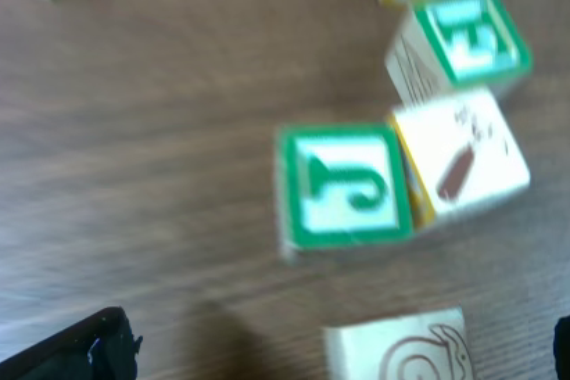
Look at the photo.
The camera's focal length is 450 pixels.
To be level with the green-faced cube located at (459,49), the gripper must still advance 6.1 centimeters.
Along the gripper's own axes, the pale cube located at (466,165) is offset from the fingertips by 3.1 centimeters right, 2.2 centimeters up and 3.5 centimeters forward.
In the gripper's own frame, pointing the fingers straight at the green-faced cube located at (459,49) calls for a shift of 3.2 centimeters right and 4.7 centimeters up.
